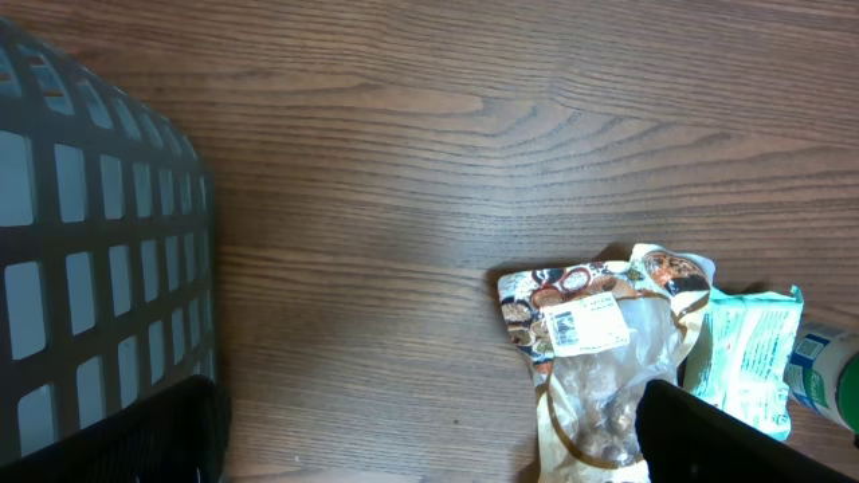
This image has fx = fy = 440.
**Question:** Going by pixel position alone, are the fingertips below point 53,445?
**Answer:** Nope

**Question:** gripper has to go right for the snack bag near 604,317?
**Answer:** Yep

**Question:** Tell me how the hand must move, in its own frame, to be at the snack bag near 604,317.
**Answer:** 4.5 inches to the right, 3.9 inches down, 6.5 inches forward

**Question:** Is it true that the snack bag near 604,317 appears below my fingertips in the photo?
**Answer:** Nope

